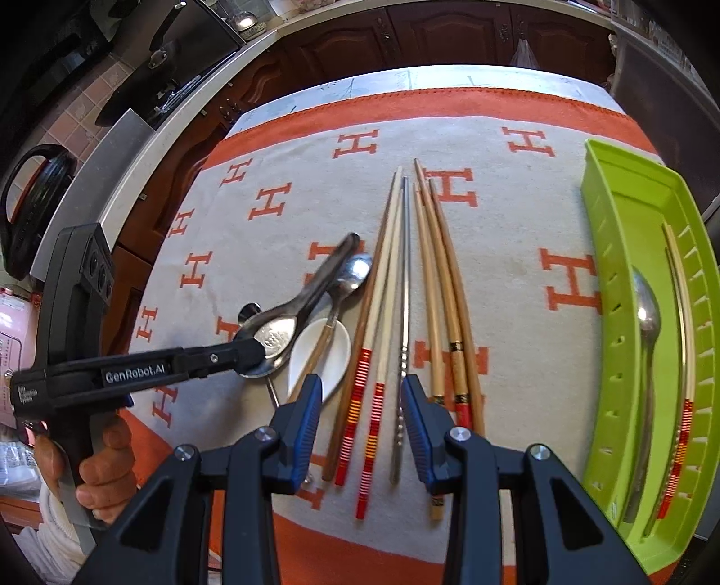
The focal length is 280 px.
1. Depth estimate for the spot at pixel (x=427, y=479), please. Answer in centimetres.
6.7 cm
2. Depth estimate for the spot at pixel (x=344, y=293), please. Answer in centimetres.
18.6 cm
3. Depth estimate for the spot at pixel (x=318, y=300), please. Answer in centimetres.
18.9 cm
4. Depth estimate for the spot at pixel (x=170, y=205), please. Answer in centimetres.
39.5 cm
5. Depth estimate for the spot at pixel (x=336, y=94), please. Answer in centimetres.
32.0 cm
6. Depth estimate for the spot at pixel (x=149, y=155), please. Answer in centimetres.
31.0 cm
